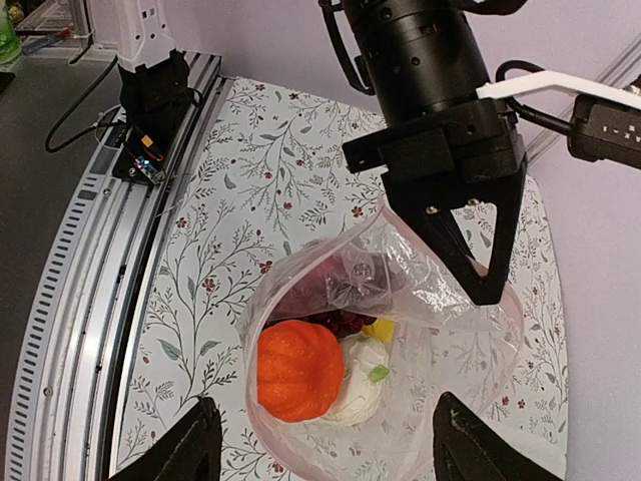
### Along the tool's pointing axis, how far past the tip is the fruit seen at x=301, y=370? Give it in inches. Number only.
4.0

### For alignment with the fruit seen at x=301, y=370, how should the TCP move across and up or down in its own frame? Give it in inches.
left by 0.6 / down by 3.6

